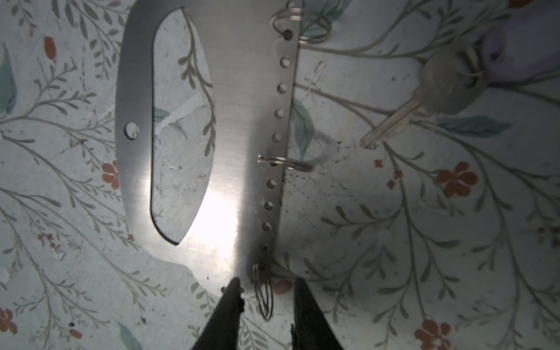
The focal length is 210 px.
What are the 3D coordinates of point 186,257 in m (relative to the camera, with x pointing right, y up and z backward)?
(-0.050, -0.041, -0.107)

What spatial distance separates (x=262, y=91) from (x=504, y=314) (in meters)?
0.152

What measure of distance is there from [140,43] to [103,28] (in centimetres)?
1.8

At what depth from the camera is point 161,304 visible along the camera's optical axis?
11.3 centimetres

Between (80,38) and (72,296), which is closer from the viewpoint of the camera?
(80,38)

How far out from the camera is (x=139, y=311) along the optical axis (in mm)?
114

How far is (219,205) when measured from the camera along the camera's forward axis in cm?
10.2

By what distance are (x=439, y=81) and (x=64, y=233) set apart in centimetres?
19.8

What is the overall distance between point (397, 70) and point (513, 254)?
95 mm

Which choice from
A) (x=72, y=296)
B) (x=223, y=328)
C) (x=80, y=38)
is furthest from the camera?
(x=72, y=296)

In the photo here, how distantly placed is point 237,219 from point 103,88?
3.45 inches

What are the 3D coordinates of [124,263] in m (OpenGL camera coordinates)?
(-0.087, -0.046, -0.110)

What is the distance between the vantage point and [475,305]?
4.17 inches

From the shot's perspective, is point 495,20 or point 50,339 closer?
point 495,20

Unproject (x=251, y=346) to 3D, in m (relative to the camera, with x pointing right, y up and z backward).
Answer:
(-0.017, -0.090, -0.115)

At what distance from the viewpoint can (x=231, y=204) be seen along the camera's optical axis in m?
0.101

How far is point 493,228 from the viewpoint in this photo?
0.099 metres

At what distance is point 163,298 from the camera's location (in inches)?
4.42

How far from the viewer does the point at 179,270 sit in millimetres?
109

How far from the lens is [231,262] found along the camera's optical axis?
0.107m

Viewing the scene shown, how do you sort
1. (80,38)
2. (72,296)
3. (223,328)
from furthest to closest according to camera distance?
(72,296) > (80,38) > (223,328)

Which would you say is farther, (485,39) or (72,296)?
(72,296)

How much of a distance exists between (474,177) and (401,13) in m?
0.073
